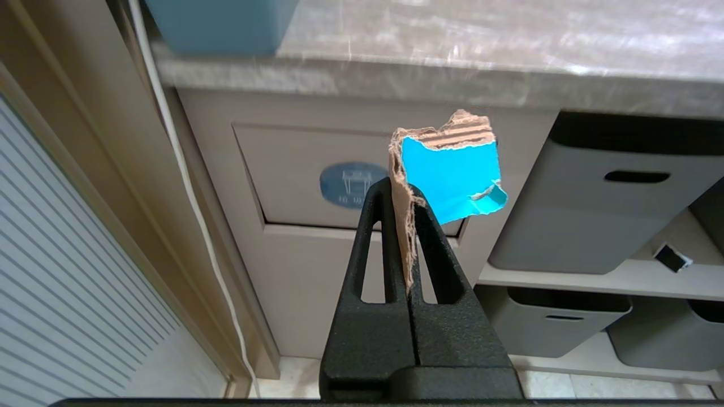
> Give the depth of the surface at (531, 99) relative to the camera. (in mm)
329
> Is the surface at (95, 310) nearer than 300 millimeters to the camera or not? (Y/N)
N.
> When you look at this picture and think about how far things are from the camera, which would you say is nearer, the surface at (269, 220) or the surface at (638, 72)?
surface at (638, 72)
> Given the surface at (218, 291) and the surface at (457, 191), return the one farther from the camera.
surface at (218, 291)
> The surface at (111, 73) — depth in mm?
328
